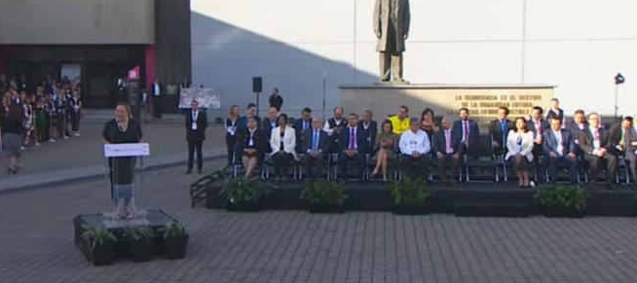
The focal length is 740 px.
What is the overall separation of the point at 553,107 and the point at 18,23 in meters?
26.4

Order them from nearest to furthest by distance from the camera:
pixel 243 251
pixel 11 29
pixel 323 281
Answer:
pixel 323 281 < pixel 243 251 < pixel 11 29

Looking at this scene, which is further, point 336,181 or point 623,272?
point 336,181

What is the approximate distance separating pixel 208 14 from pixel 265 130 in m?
18.7

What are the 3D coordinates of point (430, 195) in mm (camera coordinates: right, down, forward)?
(1779, 871, 12003)

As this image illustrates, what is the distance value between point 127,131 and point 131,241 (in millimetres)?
1687

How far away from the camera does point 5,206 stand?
1277 cm

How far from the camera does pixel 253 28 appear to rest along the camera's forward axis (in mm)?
32010

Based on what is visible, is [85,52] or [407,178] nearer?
[407,178]

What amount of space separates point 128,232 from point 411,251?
11.5 feet

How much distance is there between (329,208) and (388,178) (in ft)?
7.51

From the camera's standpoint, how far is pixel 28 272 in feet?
26.9

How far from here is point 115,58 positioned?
37.2 metres

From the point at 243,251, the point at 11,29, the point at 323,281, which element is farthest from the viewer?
the point at 11,29

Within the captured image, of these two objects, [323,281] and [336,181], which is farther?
[336,181]

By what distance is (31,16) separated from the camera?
3340 cm

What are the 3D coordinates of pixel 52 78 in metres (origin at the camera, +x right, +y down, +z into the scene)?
(-13.72, -3.26, 37.67)

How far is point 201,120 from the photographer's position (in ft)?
54.7

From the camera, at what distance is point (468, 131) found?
14.2 metres

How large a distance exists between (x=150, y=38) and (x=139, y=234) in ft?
85.9

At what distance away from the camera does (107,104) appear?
38.5m

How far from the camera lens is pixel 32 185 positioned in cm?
1472

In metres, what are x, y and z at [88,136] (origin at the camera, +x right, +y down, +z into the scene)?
(-8.09, -0.17, 25.78)
